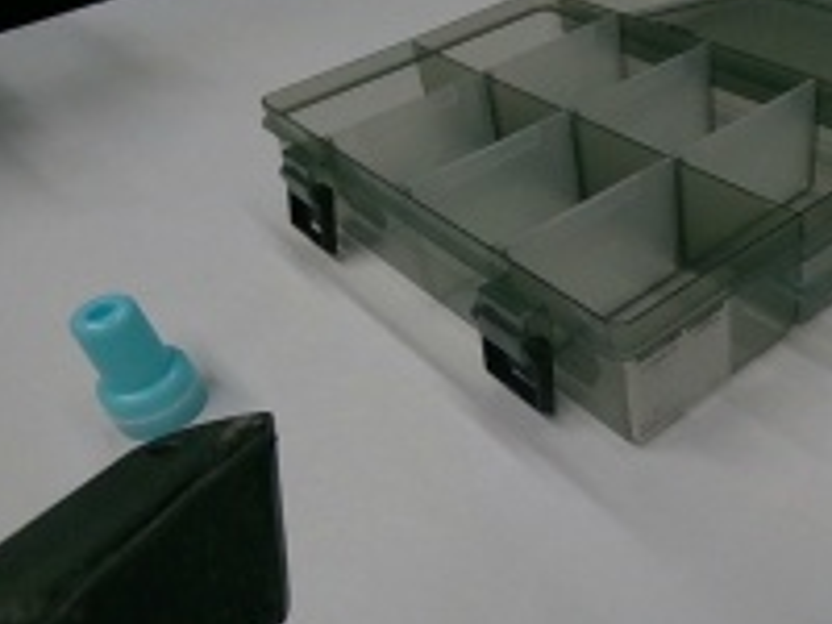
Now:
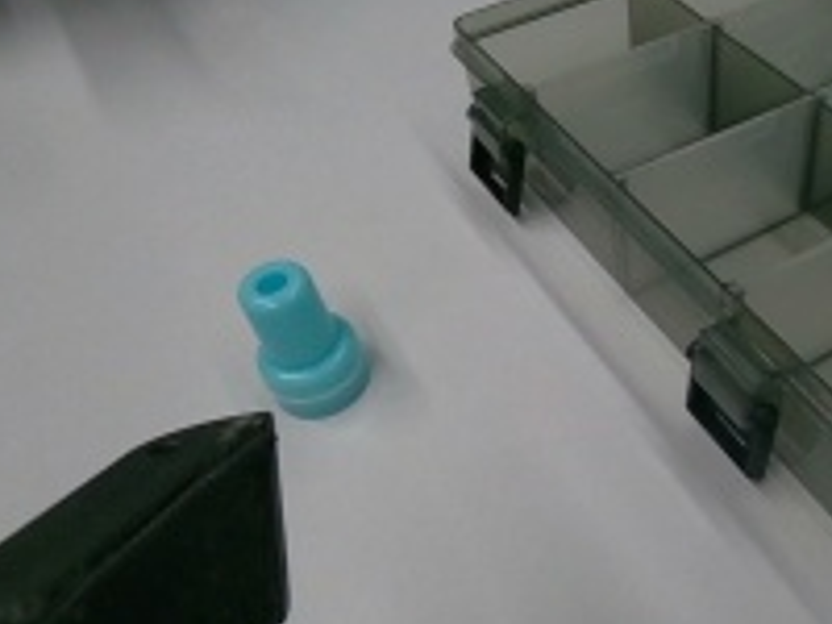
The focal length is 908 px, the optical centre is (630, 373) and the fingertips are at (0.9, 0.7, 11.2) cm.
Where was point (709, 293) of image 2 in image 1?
[479, 257]
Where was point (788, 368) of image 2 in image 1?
[549, 301]
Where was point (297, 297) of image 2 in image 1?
[126, 320]
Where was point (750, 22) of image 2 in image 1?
[517, 69]
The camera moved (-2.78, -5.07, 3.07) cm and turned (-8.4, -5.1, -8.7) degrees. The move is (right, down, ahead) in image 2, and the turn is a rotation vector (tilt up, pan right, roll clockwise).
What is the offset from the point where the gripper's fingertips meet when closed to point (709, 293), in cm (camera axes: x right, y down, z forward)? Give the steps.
In image 1: (479, 257)
Lens distortion: small
With the camera's turn undone = (479, 257) rotated by (8.4, 5.1, 8.7) degrees = (587, 104)
Shift in y = 104 - 293 = -189 px
Pixels from centre = 104 - 373 = -269 px
Depth = (focal length * move down - pixels from centre * move ahead) / shift = (908 * (-5.07) - (-269) * 3.07) / (-189) = (-4603.56 - (-825.83)) / (-189) = -3777.73 / (-189) = 20.0 cm
Right of the camera = (x - centre x) * depth / focal length = (709 - 630) * 20.0 / 908 = 1.7 cm
Down from the camera = (y - centre y) * depth / focal length = (293 - 373) * 20.0 / 908 = -1.8 cm
From the fingertips = (right, down, depth) - fingertips = (1.7, -1.8, 20.0) - (0.9, 0.7, 11.2) = (0.8, -2.5, 8.8) cm
Is that point where the fingertips would close? no
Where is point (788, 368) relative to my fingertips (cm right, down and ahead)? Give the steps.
In image 1: (549, 301)
Lens distortion: small
With the camera's turn undone = (549, 301) rotated by (8.4, 5.1, 8.7) degrees = (651, 160)
Shift in y = 160 - 368 = -208 px
Pixels from centre = 160 - 373 = -213 px
Depth = (focal length * move down - pixels from centre * move ahead) / shift = (908 * (-5.07) - (-213) * 3.07) / (-208) = (-4603.56 - (-653.91)) / (-208) = -3949.65 / (-208) = 19.0 cm
Right of the camera = (x - centre x) * depth / focal length = (788 - 630) * 19.0 / 908 = 3.3 cm
Down from the camera = (y - centre y) * depth / focal length = (368 - 373) * 19.0 / 908 = -0.1 cm
From the fingertips = (right, down, depth) - fingertips = (3.3, -0.1, 19.0) - (0.9, 0.7, 11.2) = (2.4, -0.8, 7.8) cm
Is that point where the fingertips would close? no
